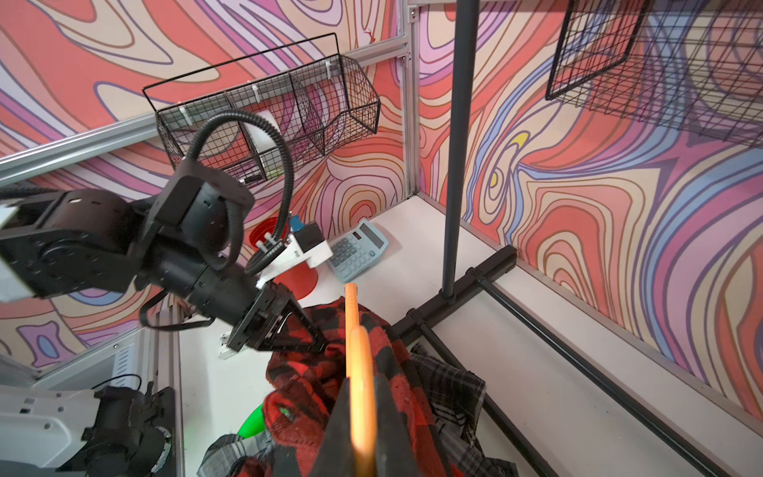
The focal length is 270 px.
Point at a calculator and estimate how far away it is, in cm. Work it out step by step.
Pixel: (359, 249)
Edges: (333, 270), (379, 231)
Apparent size = sqrt((379 - 333)^2 + (270 - 231)^2) = 60 px
Actual size: about 14.7 cm
Depth = focal length * actual size / apparent size = 270 * 14.7 / 60 = 66.2 cm
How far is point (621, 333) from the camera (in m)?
0.48
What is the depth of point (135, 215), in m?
0.26
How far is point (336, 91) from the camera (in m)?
0.60
